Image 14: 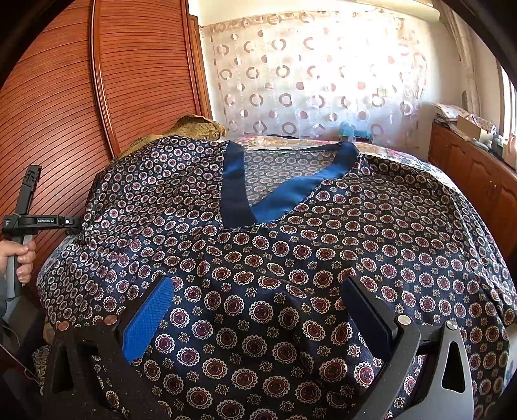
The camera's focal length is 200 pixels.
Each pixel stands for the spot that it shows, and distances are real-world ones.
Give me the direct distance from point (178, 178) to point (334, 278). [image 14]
about 29.6 centimetres
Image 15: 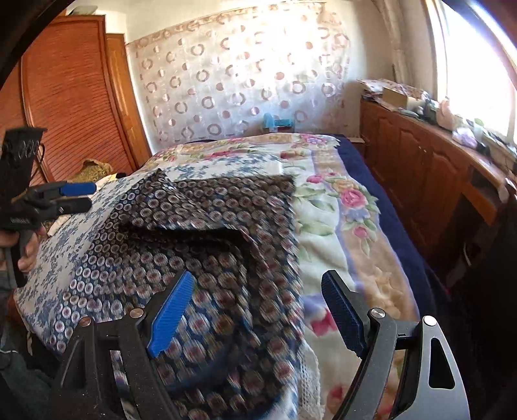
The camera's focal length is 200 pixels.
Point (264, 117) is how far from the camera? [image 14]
about 196.2 centimetres
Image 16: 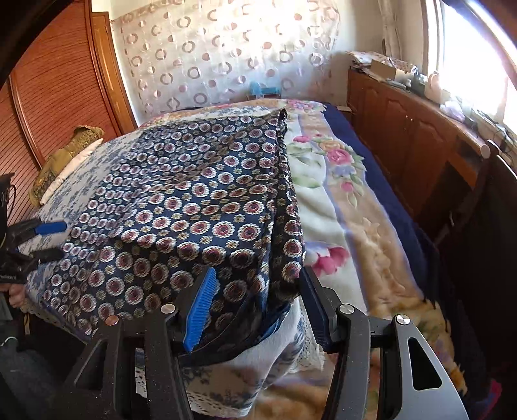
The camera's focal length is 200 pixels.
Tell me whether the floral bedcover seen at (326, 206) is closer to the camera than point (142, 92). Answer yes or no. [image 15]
yes
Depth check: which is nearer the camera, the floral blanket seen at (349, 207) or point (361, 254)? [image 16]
point (361, 254)
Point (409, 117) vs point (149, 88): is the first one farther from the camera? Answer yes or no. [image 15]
no
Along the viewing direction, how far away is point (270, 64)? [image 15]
about 148.1 centimetres
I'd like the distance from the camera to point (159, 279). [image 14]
about 9.9 centimetres
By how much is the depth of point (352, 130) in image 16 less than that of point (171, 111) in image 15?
96.4 centimetres
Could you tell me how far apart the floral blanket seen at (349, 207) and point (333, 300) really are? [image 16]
about 51.6 centimetres
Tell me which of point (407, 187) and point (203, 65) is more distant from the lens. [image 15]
point (203, 65)
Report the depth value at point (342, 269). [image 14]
about 15.8 centimetres
